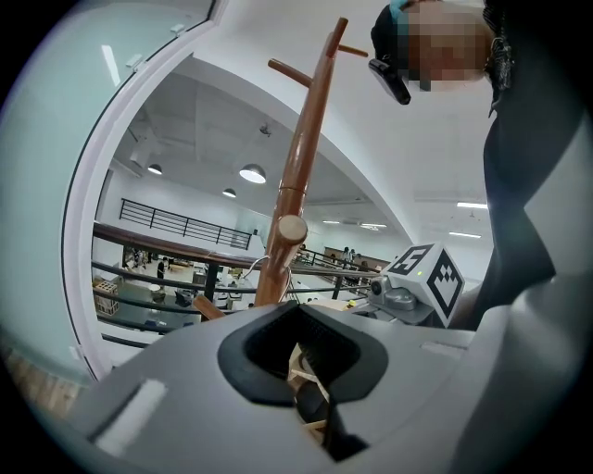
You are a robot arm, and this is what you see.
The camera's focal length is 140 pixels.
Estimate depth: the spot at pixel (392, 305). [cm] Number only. 12.7
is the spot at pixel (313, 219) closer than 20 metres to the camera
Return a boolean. true
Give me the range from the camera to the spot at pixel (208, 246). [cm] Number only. 564.8
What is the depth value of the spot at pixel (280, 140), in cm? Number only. 315.6
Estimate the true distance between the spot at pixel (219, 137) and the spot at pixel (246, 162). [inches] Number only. 52.9
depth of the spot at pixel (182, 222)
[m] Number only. 5.078
